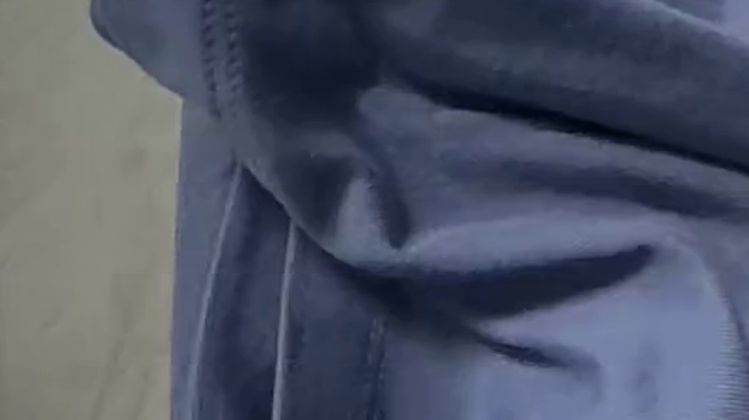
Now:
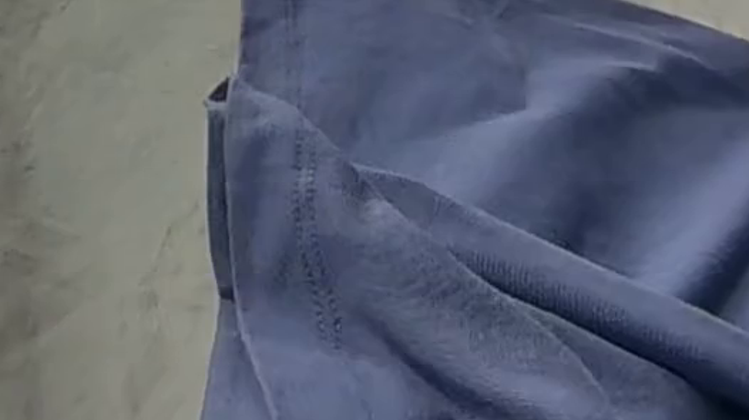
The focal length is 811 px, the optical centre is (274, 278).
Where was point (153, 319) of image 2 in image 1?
[135, 184]
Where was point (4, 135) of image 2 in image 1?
out of view
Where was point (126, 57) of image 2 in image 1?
out of view
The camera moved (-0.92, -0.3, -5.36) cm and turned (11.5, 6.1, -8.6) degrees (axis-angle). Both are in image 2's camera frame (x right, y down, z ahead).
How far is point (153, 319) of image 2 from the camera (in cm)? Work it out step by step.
Match in image 1: (135, 184)
Lens distortion: small
Without the rotation = (135, 184) rotated by (-11.5, -6.1, 8.6) degrees = (49, 320)
Shift in x = 49 - 153 = -104 px
Pixels from centre = 49 - 274 = -225 px
Depth = (focal length · move right - pixels from centre · move ahead) / shift = (811 · (-0.92) - (-225) · (-5.36)) / (-104) = (-746.12 - 1206) / (-104) = -1952.12 / (-104) = 18.8 cm
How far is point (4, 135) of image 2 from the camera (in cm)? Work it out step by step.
Match in image 1: out of view, so can't triangulate
Depth by eye ≈ 21.3 cm
